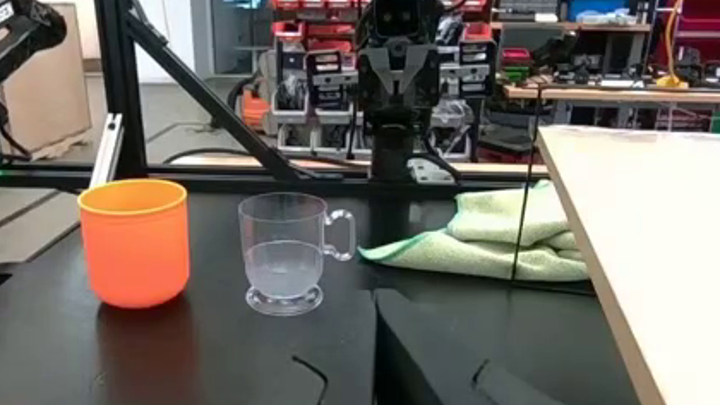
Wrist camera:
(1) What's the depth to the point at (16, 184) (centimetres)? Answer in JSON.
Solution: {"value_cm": 77.1}
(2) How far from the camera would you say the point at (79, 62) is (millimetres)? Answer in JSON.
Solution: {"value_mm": 3775}
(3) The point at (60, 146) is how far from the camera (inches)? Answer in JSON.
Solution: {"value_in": 144.8}
